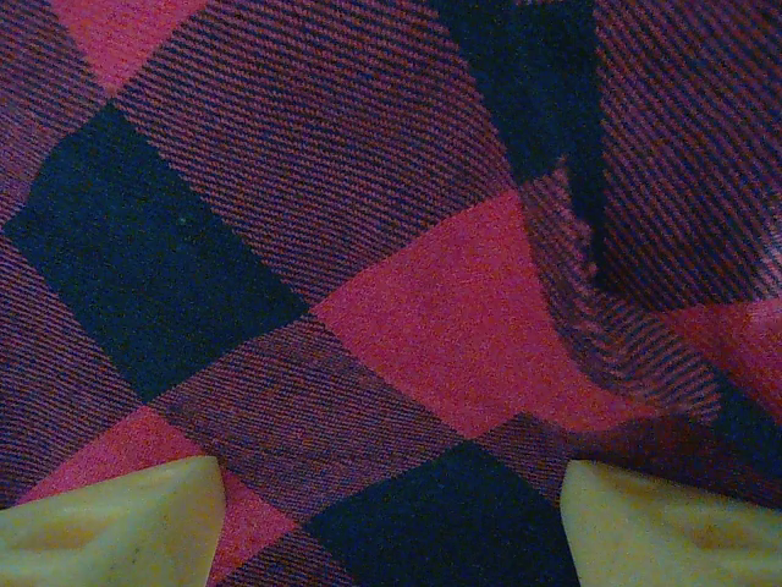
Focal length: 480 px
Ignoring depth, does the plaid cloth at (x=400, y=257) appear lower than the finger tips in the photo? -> no
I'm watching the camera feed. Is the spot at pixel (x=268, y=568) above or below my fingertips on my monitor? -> below
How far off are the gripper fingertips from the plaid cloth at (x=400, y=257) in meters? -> 0.046 m
